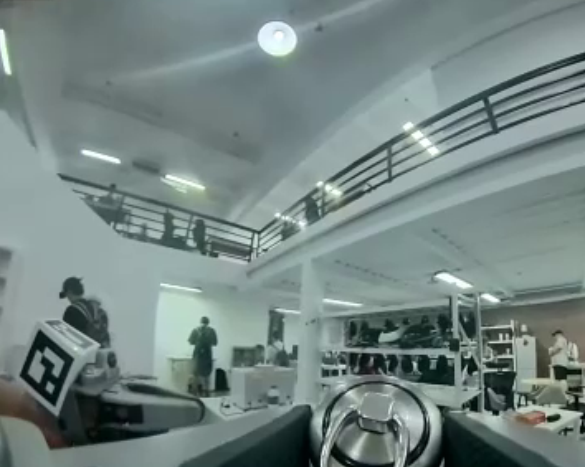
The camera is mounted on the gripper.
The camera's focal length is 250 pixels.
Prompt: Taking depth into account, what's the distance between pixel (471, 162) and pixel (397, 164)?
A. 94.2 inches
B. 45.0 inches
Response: B.

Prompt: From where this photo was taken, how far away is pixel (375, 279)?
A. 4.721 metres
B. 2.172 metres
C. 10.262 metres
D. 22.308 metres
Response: A.

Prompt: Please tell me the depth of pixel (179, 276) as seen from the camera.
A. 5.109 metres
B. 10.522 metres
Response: A.

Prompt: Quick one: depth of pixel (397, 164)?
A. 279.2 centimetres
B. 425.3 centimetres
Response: A.

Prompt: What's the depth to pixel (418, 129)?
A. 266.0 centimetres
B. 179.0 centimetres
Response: A.

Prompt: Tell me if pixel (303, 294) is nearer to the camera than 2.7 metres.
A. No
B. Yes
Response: A.

